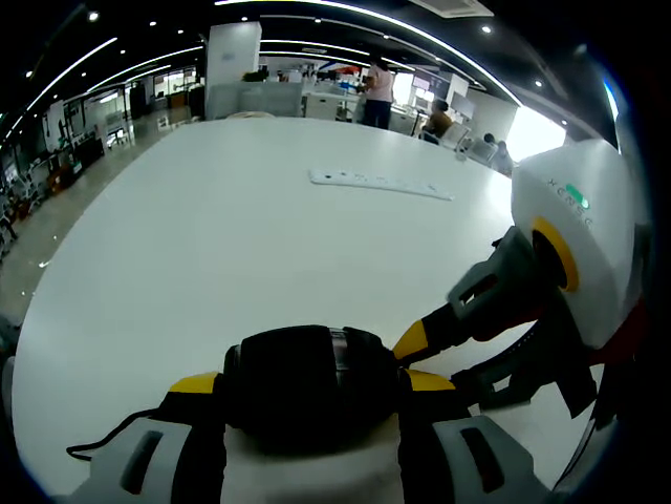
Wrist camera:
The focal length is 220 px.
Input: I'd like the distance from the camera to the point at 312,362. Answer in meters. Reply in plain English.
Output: Roughly 0.072m from the viewpoint.
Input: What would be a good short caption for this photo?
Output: Robot grippers at work on a white table in an open office.
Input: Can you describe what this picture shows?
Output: A fisheye view shows gripper fingers with yellow parts around a dark rounded object on a white table, with people and desks in an office behind.
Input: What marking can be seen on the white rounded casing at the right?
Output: It has grey lettering with a small glowing green light beside it.
